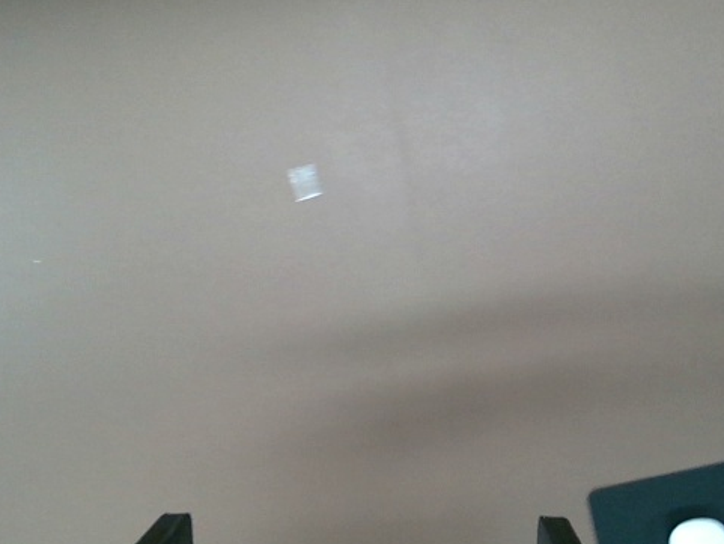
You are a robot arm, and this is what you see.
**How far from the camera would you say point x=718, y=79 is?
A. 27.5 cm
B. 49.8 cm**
B

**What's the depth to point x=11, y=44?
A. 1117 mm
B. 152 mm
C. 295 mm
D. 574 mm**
D

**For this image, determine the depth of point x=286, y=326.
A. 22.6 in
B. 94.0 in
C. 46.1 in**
A

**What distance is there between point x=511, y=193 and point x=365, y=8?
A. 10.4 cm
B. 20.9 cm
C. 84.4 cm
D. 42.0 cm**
B

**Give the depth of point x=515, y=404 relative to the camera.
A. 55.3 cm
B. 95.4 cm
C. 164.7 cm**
A

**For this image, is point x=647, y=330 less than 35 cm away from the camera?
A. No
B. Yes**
A

